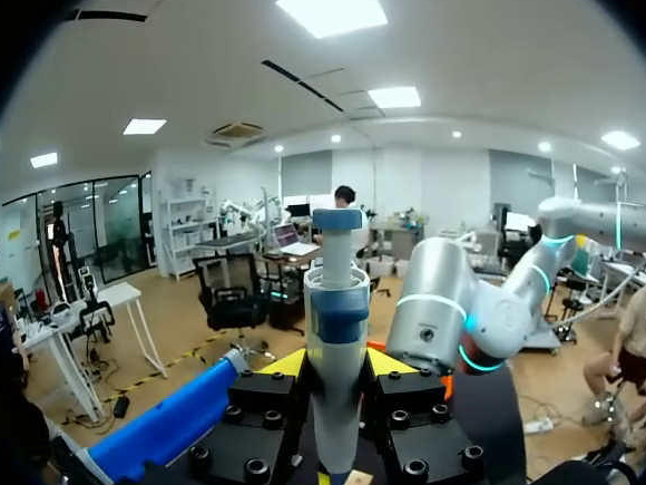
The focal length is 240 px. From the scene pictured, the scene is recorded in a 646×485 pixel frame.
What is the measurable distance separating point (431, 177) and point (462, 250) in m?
5.060

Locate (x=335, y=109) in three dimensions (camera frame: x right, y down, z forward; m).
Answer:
(0.172, -2.034, 3.212)

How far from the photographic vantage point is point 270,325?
2322 mm

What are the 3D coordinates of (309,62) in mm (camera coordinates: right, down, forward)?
(-160, -1775, 1836)

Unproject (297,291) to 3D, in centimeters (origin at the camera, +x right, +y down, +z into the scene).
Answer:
(-30.5, 59.0, 281.0)

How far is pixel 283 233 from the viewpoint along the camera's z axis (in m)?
2.376

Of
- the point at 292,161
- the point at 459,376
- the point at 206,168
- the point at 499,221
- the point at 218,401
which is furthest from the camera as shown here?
the point at 292,161

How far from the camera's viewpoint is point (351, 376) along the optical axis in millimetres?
91

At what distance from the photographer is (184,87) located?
187.0 centimetres

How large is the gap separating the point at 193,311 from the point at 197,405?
2.904m

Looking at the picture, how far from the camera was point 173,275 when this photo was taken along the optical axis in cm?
407.7

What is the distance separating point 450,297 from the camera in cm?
25.1

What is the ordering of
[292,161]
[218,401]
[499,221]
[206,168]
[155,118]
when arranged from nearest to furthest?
[218,401], [155,118], [499,221], [206,168], [292,161]

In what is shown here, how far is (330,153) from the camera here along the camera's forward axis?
18.609 ft

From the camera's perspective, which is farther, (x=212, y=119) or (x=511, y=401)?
(x=212, y=119)

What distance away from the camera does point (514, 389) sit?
396mm

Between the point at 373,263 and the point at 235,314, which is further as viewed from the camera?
the point at 373,263

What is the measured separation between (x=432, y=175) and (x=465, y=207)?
0.993 m

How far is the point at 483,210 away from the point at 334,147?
372.0 cm

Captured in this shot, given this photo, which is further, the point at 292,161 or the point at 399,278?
the point at 292,161

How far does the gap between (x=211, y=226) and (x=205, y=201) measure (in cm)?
57.3

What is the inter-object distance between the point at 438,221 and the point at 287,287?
12.077 ft

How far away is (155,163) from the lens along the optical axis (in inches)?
144.49
